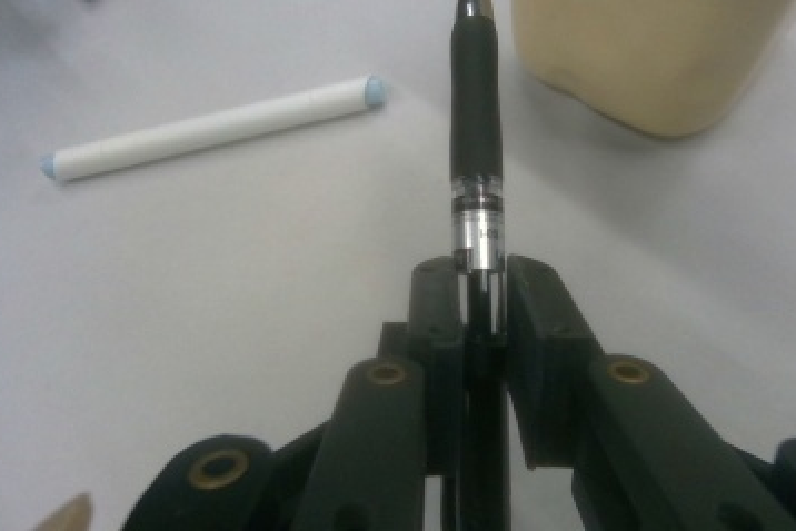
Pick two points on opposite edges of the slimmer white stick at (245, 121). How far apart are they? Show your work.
Physical size ≈ 14.8 cm
Edges: (44, 170), (383, 89)
Size in pixels = √((383 - 44)² + (170 - 89)²) = 349 px
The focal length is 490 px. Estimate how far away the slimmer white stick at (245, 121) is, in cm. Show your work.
Distance = focal length · physical size / size in pixels = 490 · 14.8 / 349 = 20.8 cm
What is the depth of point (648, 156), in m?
0.174
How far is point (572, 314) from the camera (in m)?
0.078
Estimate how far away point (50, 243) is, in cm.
19.6
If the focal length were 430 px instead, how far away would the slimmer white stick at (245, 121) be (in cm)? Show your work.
Distance = focal length · physical size / size in pixels = 430 · 14.8 / 349 = 18.2 cm
